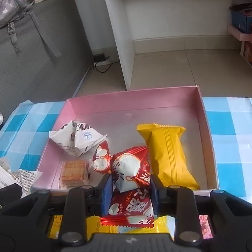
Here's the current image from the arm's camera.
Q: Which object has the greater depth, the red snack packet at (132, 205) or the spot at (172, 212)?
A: red snack packet at (132, 205)
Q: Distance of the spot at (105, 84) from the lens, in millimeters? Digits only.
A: 1027
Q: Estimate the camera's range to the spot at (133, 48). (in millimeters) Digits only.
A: 1189
